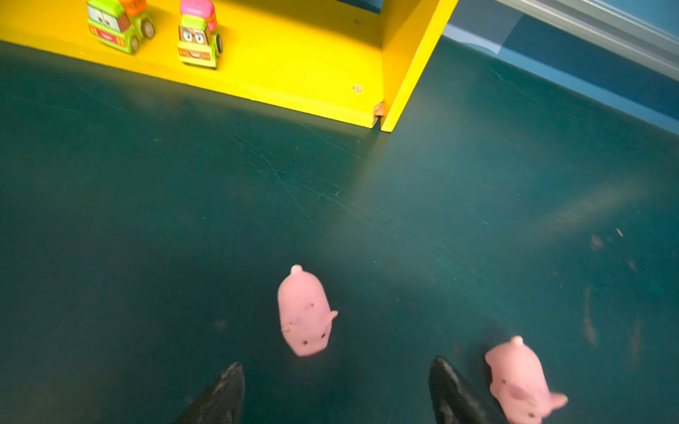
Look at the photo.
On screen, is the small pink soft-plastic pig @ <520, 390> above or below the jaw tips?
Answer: Below.
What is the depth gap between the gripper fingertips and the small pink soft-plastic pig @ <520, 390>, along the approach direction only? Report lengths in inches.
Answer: 1.0 in.
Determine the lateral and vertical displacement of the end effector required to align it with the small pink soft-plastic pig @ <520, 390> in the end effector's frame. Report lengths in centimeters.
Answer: Right: 11.3 cm, then down: 6.0 cm.
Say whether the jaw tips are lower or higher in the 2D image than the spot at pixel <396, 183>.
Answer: Lower.
